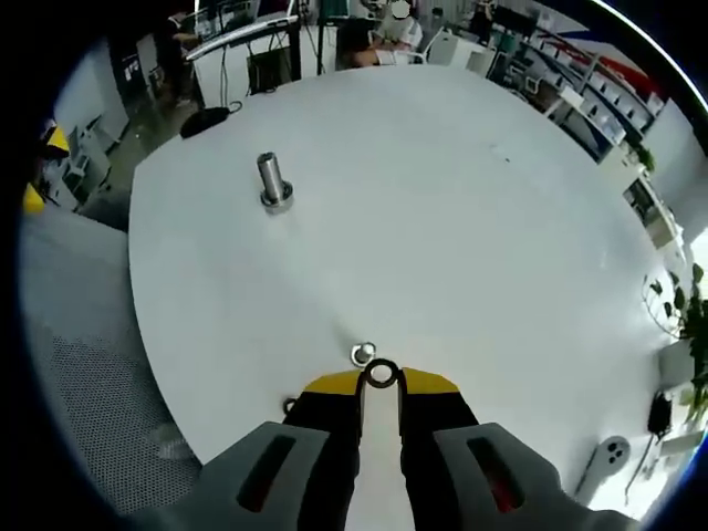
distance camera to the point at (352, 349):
18.2 centimetres
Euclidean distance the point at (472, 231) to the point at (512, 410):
20.0 centimetres
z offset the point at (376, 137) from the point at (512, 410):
14.6 centimetres
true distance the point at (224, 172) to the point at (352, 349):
28.3 centimetres
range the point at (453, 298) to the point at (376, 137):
25.2 centimetres
